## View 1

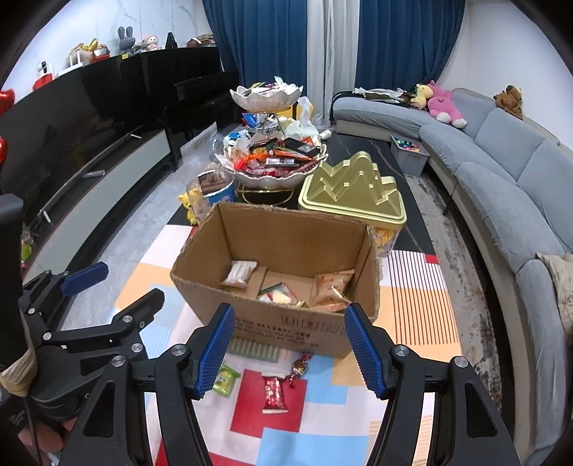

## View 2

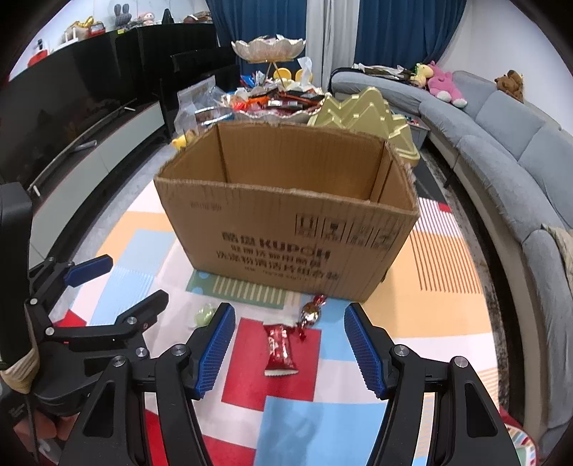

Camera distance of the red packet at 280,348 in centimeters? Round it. 21 cm
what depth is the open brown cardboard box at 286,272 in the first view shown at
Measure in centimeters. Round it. 41 cm
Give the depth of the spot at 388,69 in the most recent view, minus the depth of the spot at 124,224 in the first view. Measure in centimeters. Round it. 28 cm
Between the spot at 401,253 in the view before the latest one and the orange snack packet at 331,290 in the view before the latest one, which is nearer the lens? The orange snack packet at 331,290 in the view before the latest one
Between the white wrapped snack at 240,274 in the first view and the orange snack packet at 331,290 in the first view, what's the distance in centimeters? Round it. 16 cm
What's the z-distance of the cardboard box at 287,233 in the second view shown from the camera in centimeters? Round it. 19 cm
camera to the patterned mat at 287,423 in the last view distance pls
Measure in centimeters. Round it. 18 cm
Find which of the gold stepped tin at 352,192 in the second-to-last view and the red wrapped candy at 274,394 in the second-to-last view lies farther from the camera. The gold stepped tin
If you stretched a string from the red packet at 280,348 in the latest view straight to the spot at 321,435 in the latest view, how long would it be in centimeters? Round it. 11 cm
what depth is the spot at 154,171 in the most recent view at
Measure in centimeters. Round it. 123 cm
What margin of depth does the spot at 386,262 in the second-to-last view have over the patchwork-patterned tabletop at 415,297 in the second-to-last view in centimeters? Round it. 6 cm
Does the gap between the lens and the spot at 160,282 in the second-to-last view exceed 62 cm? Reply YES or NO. NO
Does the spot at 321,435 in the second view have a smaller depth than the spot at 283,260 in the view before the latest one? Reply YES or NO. YES
